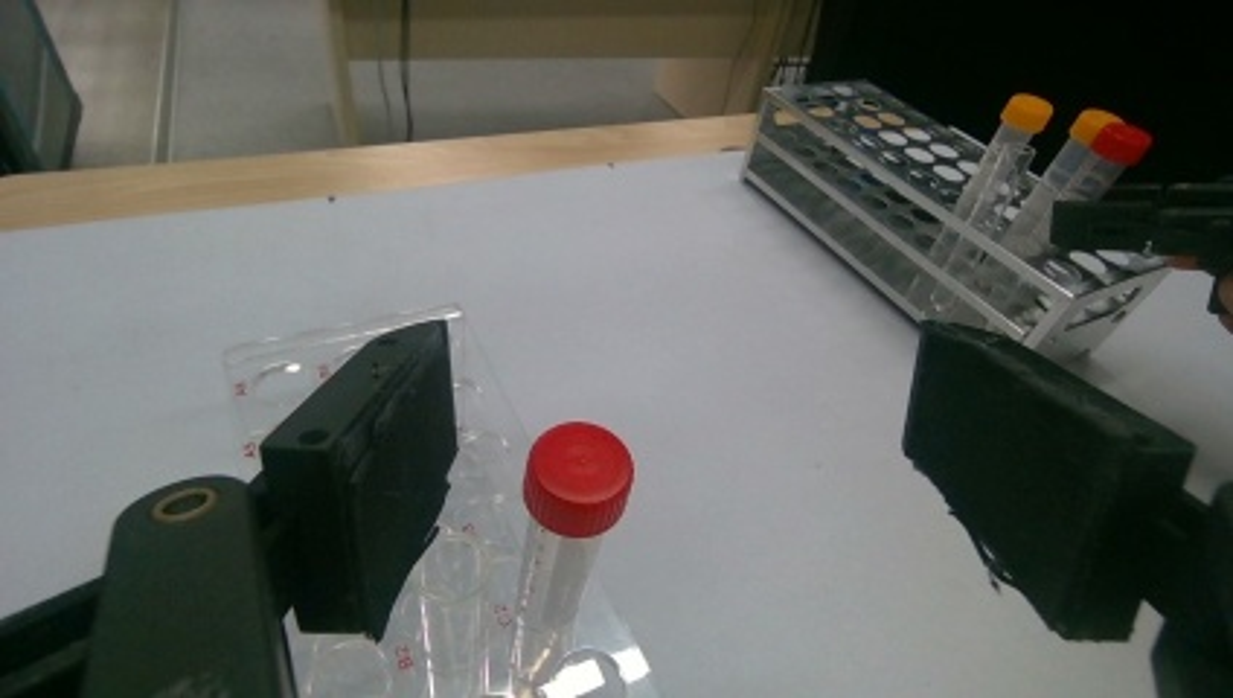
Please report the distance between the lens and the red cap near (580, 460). 12 cm.
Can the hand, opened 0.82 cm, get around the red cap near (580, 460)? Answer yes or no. no
